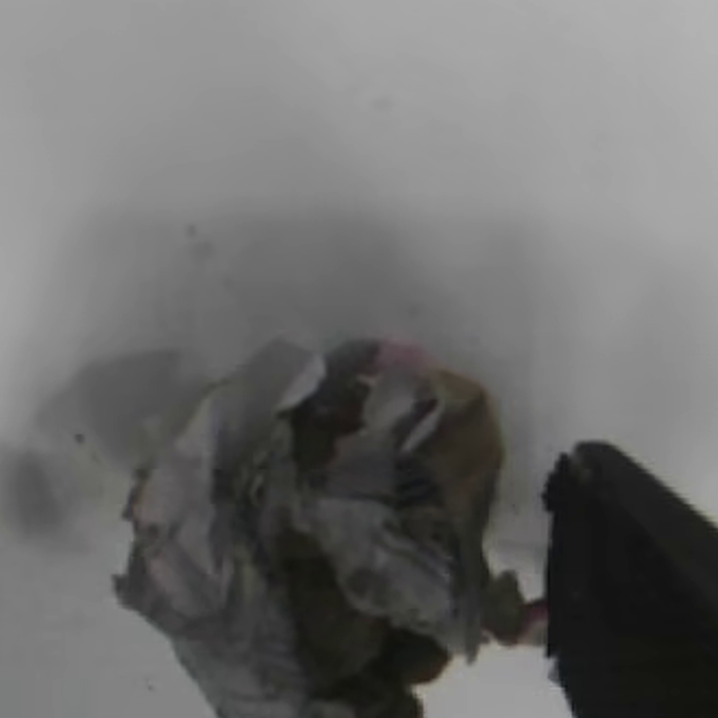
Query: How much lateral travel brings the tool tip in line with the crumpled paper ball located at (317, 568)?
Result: Right by 0.6 cm
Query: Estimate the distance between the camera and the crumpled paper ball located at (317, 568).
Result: 11.8 cm
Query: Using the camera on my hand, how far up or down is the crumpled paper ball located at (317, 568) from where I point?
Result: Down by 0.7 cm
